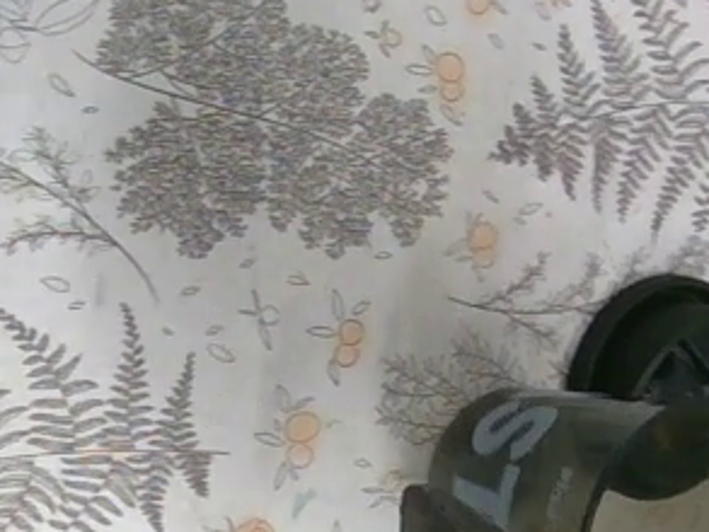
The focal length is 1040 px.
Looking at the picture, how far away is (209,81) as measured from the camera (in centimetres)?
32.9

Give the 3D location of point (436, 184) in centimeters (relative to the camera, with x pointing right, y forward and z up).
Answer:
(2.7, 37.2, 2.7)

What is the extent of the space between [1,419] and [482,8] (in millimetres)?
213

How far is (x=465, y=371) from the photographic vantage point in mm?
387

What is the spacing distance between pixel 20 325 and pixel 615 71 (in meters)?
0.235

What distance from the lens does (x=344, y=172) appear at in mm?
355

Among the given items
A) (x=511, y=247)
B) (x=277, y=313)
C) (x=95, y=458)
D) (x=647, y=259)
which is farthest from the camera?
(x=647, y=259)

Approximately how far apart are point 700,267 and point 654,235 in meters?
0.028

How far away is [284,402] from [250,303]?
0.121 ft

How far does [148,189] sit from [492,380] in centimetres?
15.0

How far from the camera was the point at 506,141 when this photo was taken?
0.384m

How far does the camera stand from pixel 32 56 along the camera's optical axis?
30.2cm

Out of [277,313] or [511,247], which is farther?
[511,247]

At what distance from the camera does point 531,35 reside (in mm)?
384

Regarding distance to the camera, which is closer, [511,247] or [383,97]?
[383,97]

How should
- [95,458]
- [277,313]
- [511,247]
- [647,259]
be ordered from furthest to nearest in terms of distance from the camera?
[647,259] > [511,247] > [277,313] > [95,458]

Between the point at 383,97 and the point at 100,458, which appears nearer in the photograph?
the point at 100,458

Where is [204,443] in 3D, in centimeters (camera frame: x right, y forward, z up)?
(-5.0, 34.0, -5.9)

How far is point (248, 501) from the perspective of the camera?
0.350 m

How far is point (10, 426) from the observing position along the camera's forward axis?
1.012ft

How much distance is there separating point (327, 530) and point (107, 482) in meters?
0.085

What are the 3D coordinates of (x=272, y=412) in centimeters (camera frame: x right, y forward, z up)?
(-2.9, 35.1, -5.0)

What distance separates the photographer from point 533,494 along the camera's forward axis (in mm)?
324
